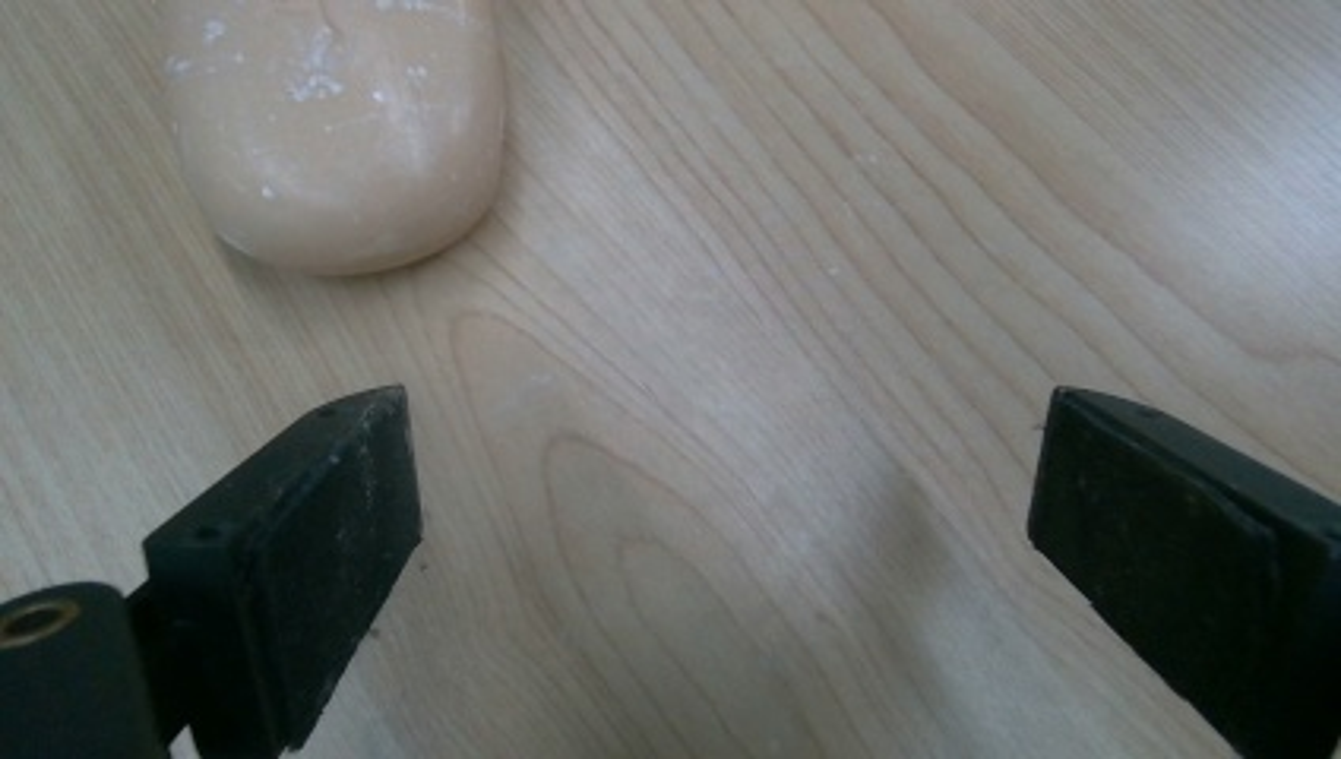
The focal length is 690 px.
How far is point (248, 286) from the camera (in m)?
0.129
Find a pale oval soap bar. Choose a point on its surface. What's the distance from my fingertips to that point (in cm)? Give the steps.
Where the fingertips would meet: pixel (723, 419), depth ≈ 11.2 cm
Pale oval soap bar: pixel (336, 93), depth ≈ 11.1 cm
Ahead = object depth − fingertip depth = 11.1 − 11.2 = -0.1 cm
Right of the fingertips ≈ -6.3 cm
Down from the fingertips ≈ -5.3 cm
Distance = √(ahead² + right² + down²) = √((-0.1)² + (-6.3)² + (-5.3)²) = 8.2 cm
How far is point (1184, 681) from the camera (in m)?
0.067
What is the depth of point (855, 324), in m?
0.130
